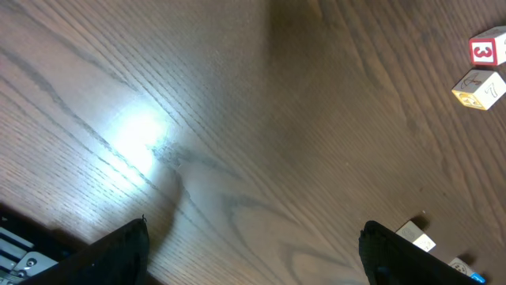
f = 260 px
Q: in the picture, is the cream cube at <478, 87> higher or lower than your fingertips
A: higher
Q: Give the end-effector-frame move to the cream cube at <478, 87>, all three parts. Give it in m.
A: 0.239 metres to the right / 0.006 metres up / 0.200 metres forward
